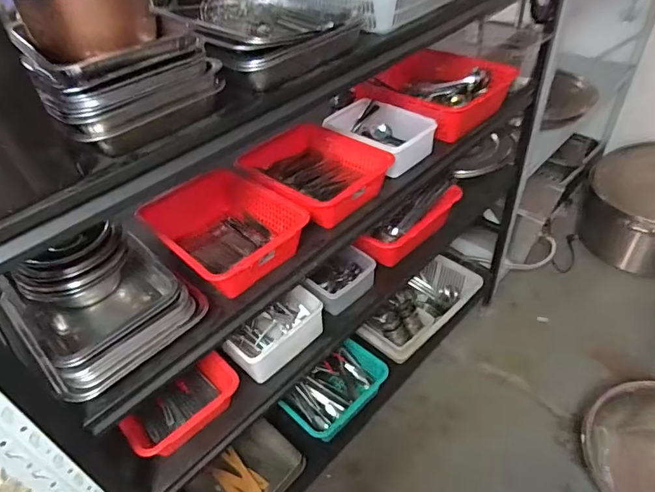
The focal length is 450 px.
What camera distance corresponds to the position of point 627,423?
147.1 centimetres

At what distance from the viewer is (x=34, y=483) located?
27.38 inches

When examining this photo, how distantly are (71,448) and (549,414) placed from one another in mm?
1439

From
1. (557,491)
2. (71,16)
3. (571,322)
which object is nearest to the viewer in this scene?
(71,16)

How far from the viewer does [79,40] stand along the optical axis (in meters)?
0.525

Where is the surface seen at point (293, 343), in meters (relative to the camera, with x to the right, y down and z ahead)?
(-0.080, 0.226, 1.043)

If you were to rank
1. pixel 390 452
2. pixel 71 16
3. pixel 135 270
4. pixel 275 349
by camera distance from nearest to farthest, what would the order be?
pixel 71 16 → pixel 135 270 → pixel 275 349 → pixel 390 452

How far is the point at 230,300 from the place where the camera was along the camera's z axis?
808 mm

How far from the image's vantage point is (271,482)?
51.51 inches

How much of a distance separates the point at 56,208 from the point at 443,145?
87.3cm

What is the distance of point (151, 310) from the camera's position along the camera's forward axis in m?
0.682

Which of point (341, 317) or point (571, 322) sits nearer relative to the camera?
point (341, 317)

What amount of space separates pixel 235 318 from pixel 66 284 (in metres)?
0.277

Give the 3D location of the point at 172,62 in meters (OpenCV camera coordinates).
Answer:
(-0.192, -0.227, 0.553)

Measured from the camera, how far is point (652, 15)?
2.060 meters

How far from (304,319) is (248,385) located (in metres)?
0.193

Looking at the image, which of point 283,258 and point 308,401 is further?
point 308,401

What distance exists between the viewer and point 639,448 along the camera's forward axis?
4.761ft

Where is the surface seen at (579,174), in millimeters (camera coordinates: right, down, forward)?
(1259, -354, 2263)

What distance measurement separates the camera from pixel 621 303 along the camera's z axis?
2.066 metres

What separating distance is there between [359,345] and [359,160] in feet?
2.351

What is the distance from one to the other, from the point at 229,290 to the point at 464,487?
121.7cm
